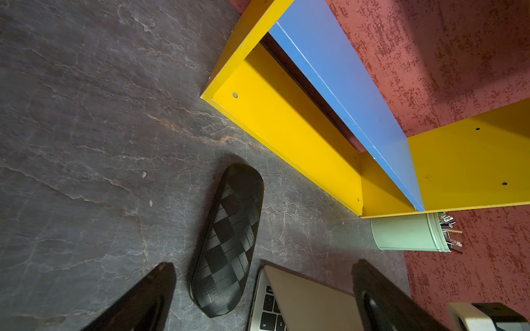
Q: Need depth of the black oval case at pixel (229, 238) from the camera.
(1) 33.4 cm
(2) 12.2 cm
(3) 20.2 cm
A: (3)
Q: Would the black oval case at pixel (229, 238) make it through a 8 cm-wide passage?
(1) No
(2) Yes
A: (2)
